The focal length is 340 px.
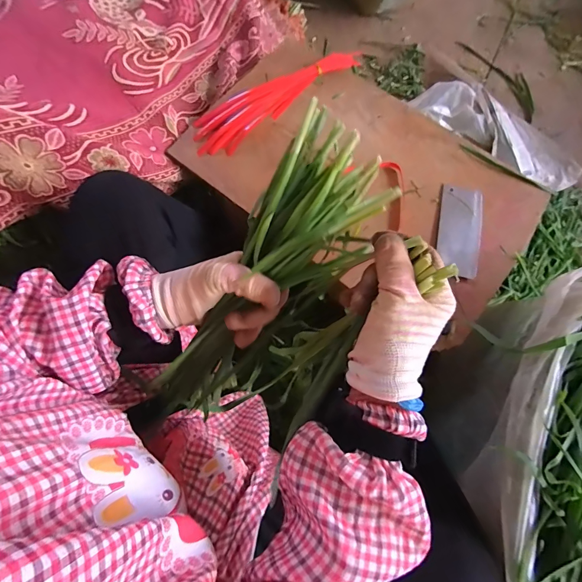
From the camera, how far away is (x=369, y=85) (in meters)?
0.69

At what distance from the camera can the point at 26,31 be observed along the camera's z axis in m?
0.61

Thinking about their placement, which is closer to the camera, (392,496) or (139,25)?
(392,496)

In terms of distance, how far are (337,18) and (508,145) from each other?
2.385 ft

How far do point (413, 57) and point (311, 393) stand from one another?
1169mm

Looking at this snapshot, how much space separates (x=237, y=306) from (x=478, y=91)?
826 mm

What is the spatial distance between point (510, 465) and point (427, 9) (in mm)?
1346

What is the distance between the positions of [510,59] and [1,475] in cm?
146.5

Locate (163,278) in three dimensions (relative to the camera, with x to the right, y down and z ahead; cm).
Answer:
(-12.8, -1.2, 34.2)

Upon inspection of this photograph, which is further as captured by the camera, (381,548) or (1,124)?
(1,124)

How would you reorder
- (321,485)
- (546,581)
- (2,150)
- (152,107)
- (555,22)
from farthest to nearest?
(555,22), (152,107), (2,150), (546,581), (321,485)

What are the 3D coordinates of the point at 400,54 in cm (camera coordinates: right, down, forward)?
(34.3, -74.4, 107.2)

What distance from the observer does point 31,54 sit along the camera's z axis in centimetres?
59.6

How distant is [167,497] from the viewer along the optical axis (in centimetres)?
30.2

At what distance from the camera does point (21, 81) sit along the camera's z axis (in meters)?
0.57

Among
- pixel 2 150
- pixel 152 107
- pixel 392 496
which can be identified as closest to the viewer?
pixel 392 496

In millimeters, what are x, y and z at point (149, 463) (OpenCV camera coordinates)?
(-125, 152, 302)

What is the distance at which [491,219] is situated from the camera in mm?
586

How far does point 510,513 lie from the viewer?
38.9cm

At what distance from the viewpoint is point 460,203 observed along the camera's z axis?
59.1 centimetres

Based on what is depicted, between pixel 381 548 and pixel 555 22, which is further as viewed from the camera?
pixel 555 22

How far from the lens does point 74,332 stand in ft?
0.99

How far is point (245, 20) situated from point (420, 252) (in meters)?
0.76
